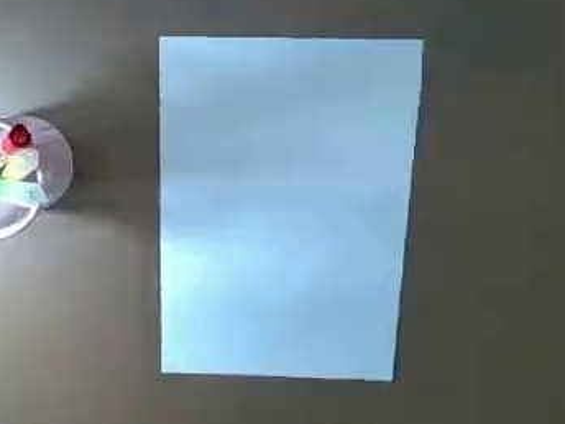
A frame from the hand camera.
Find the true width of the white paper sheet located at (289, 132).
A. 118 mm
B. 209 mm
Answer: B
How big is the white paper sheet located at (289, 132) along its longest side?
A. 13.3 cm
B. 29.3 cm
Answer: B
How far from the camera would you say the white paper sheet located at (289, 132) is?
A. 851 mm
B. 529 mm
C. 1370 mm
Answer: B
